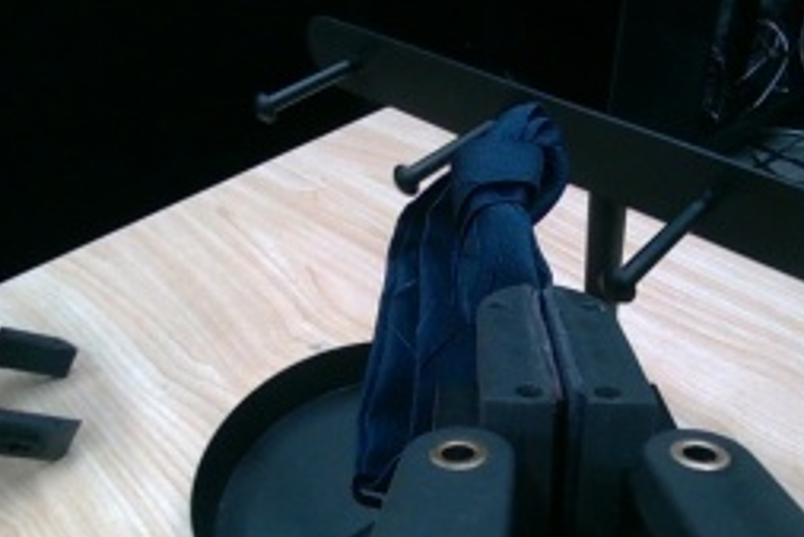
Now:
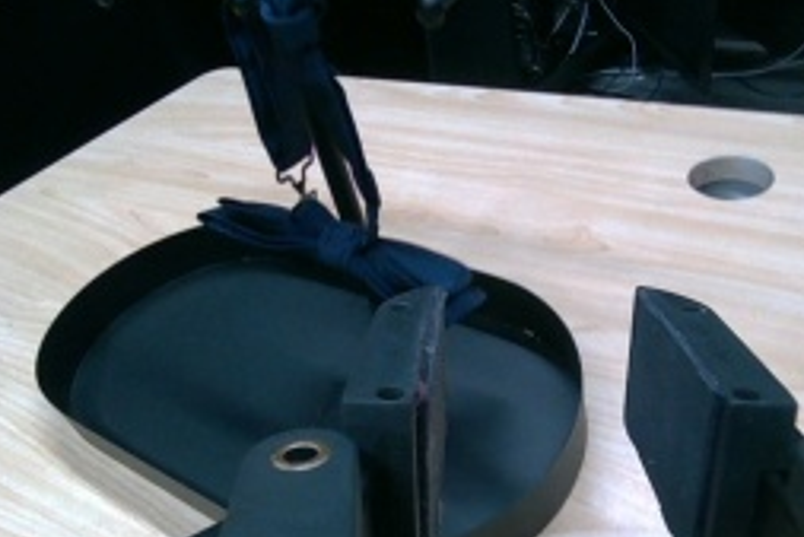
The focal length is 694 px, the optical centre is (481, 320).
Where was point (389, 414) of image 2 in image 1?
on the gripper
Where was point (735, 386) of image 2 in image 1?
on the gripper
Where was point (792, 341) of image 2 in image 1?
out of view
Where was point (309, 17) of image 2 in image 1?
moved
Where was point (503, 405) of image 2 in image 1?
out of view
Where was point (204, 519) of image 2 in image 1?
out of view
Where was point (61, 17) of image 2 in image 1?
out of view
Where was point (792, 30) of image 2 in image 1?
out of view
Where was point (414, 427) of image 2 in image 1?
on the gripper
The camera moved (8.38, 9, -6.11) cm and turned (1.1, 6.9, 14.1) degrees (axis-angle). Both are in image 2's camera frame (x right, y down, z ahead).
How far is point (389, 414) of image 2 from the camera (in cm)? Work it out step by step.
Same point in image 1: it moves with the camera, so can't triangulate
Depth by eye ~ 7.3 cm
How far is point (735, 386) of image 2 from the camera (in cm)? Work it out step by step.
Same point in image 1: it moves with the camera, so can't triangulate
Depth by eye ~ 7.6 cm
